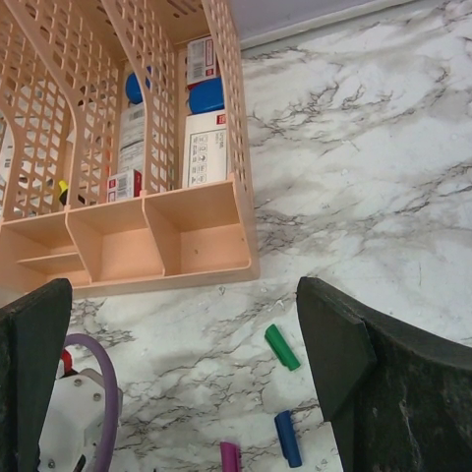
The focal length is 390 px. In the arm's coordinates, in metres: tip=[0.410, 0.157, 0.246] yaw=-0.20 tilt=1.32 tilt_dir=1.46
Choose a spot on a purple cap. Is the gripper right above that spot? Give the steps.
Purple cap: at (229, 457)
Where the gripper would land: (275, 354)
Gap right in the image ≈ -0.046 m
Gap up in the image ≈ -0.081 m
Image right, in the arm's axes = (cos(yaw), sin(yaw)) = (cos(-0.20), sin(-0.20)) = (0.980, -0.199)
Image up, in the arm's axes = (-sin(yaw), cos(yaw)) = (0.199, 0.980)
Move = gap right × image right + gap up × image up = -0.046 × (0.980, -0.199) + (-0.081) × (0.199, 0.980) = (-0.061, -0.070) m
Target = tip + move = (0.410, 0.157) + (-0.061, -0.070) = (0.349, 0.087) m
Length of the move = √((-0.061)² + (-0.070)²) = 0.093 m
Lined up (within 0.02 m)? 0.093 ≥ 0.02, so no
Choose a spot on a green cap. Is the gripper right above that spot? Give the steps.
Green cap: at (283, 346)
Where the gripper would land: (275, 354)
Gap right in the image ≈ 0.008 m
Gap up in the image ≈ 0.006 m
Image right, in the arm's axes = (cos(yaw), sin(yaw)) = (cos(-0.20), sin(-0.20)) = (0.980, -0.199)
Image up, in the arm's axes = (-sin(yaw), cos(yaw)) = (0.199, 0.980)
Move = gap right × image right + gap up × image up = 0.008 × (0.980, -0.199) + 0.006 × (0.199, 0.980) = (0.009, 0.004) m
Target = tip + move = (0.410, 0.157) + (0.009, 0.004) = (0.419, 0.161) m
Length of the move = √(0.009² + 0.004²) = 0.010 m
Lined up (within 0.02 m)? 0.010 < 0.02, so yes
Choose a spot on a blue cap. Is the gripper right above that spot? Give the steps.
Blue cap: at (287, 437)
Where the gripper would land: (275, 354)
Gap right in the image ≈ 0.004 m
Gap up in the image ≈ -0.065 m
Image right, in the arm's axes = (cos(yaw), sin(yaw)) = (cos(-0.20), sin(-0.20)) = (0.980, -0.199)
Image up, in the arm's axes = (-sin(yaw), cos(yaw)) = (0.199, 0.980)
Move = gap right × image right + gap up × image up = 0.004 × (0.980, -0.199) + (-0.065) × (0.199, 0.980) = (-0.009, -0.064) m
Target = tip + move = (0.410, 0.157) + (-0.009, -0.064) = (0.401, 0.093) m
Length of the move = √((-0.009)² + (-0.064)²) = 0.065 m
Lined up (within 0.02 m)? 0.065 ≥ 0.02, so no
